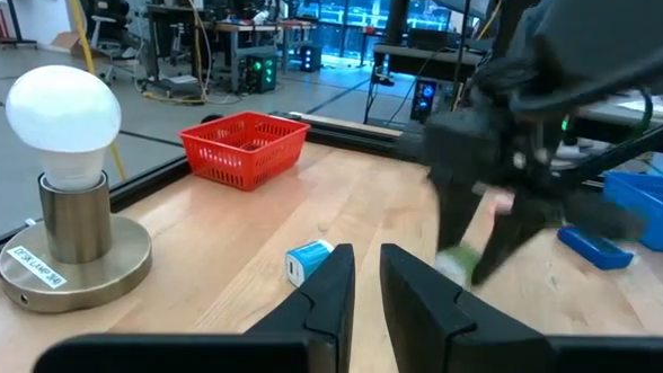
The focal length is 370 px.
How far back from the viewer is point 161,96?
3.838 meters

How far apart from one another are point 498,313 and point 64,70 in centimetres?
26.2

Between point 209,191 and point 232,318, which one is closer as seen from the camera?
point 232,318

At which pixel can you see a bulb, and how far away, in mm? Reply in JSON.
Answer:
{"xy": [64, 109], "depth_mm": 209}

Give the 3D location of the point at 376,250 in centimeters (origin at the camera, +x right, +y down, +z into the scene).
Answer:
(4.3, 6.3, 35.5)

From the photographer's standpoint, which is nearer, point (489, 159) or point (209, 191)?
point (489, 159)

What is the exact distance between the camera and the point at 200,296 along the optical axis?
0.273 meters

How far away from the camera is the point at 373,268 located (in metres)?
0.328

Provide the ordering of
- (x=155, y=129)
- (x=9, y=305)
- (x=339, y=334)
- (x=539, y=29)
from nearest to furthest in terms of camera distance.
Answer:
(x=339, y=334), (x=539, y=29), (x=9, y=305), (x=155, y=129)

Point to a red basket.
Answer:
(245,149)

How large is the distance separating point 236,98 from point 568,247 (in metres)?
3.943

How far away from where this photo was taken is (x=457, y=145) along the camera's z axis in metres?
0.223

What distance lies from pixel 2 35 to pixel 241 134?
254.77 inches

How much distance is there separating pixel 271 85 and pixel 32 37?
3614 mm

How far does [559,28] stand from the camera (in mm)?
175

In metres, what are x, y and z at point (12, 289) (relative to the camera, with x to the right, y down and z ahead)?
(-0.211, 0.068, 0.237)

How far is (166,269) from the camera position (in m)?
0.297

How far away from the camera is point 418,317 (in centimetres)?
7.1

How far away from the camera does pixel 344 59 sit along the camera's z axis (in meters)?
4.485
